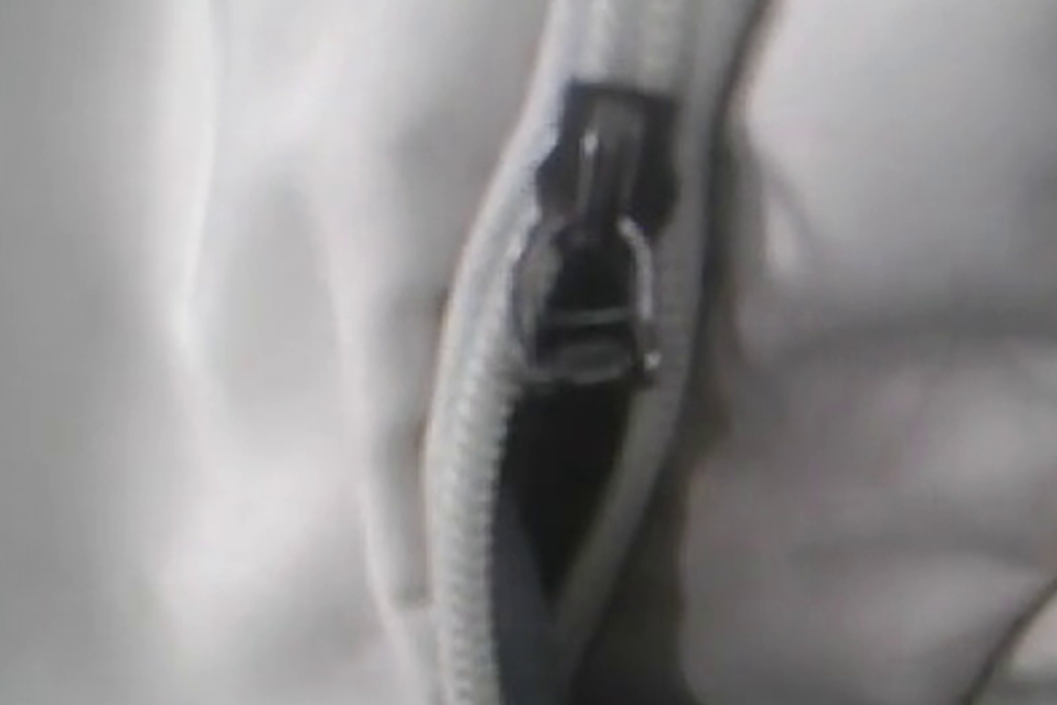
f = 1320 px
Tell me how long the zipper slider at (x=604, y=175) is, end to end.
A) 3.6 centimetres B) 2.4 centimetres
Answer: B) 2.4 centimetres
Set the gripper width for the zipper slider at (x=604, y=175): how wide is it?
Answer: 1.0 centimetres
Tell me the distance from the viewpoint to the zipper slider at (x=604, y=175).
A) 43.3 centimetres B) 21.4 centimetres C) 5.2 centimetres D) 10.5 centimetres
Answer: D) 10.5 centimetres
